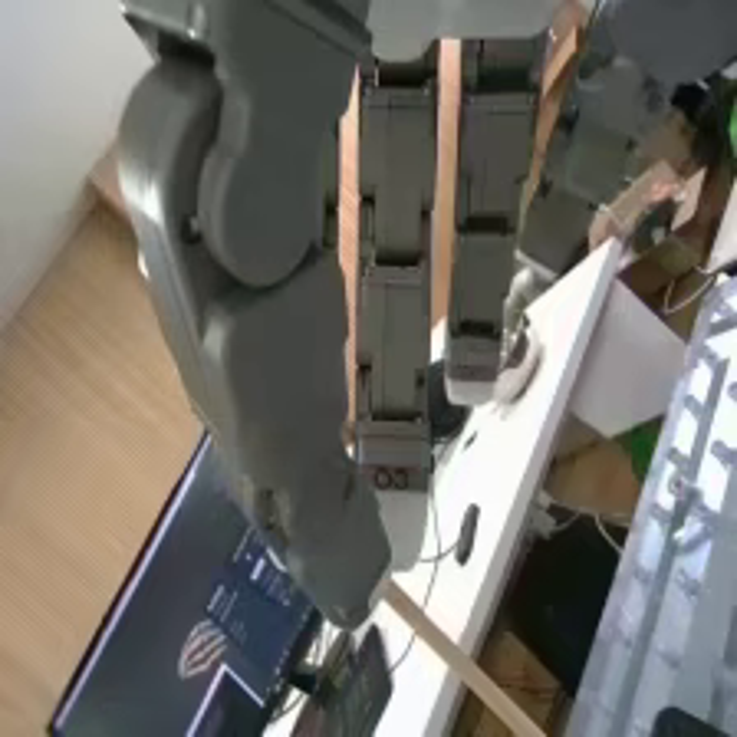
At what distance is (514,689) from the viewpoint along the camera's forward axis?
61.20 inches

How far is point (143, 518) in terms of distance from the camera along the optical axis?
2416 mm

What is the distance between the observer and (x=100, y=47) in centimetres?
193.2

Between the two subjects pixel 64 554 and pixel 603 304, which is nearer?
pixel 603 304

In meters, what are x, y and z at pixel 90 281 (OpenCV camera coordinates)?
(-1.606, -0.366, 2.542)

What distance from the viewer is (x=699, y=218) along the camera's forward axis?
1739 mm

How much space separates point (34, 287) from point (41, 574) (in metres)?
1.167

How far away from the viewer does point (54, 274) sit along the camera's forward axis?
251.0 cm

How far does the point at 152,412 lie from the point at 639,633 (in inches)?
105.49

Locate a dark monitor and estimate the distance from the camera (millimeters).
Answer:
(189, 610), 812 millimeters

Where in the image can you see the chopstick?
[449, 649]

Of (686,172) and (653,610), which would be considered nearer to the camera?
(653,610)

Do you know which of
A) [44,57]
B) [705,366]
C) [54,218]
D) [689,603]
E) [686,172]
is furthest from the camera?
[54,218]

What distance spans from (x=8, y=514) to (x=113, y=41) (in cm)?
184.5

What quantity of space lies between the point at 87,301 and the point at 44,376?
1.239ft

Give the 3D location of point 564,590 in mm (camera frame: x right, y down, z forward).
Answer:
(342, 302, 803)

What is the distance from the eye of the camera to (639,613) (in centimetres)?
20.6

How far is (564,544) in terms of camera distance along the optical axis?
2.896 feet

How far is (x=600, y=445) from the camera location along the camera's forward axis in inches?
76.49
